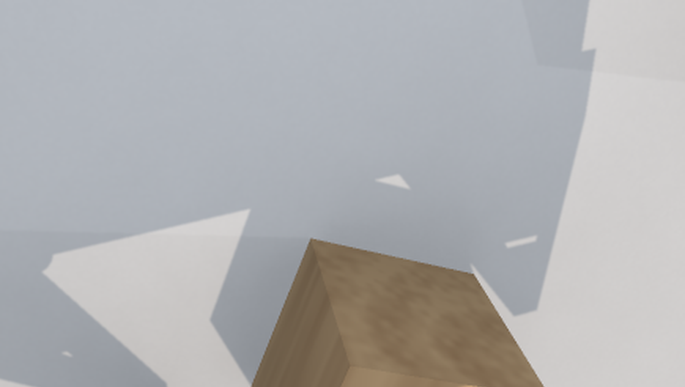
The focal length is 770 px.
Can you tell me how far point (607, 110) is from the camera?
0.10 metres

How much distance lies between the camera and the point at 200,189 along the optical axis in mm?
99

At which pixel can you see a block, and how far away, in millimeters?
(391, 384), 86 millimeters

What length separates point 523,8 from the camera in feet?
0.31

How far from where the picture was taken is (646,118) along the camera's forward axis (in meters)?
0.11

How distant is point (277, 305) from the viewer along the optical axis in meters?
0.11

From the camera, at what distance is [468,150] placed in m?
0.10

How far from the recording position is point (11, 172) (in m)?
0.09

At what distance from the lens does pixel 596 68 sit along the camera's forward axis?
10.2cm
